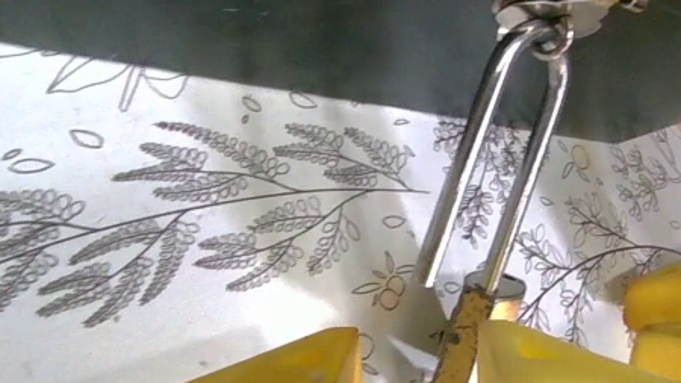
end effector aim correction toward the clasp at (556, 11) ... Right: 24 mm, up: 46 mm.
axial distance tip to the clasp at (556, 11) ... 35 mm.
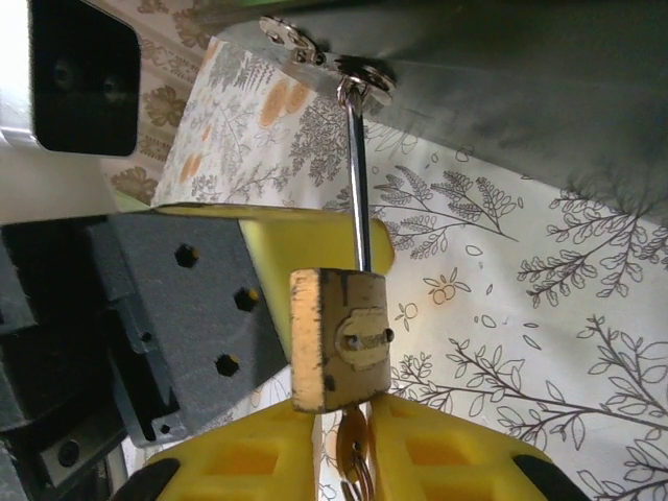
end effector aim correction toward the small brass padlock at (339, 339) ... Left: 1 mm, up: 27 mm.
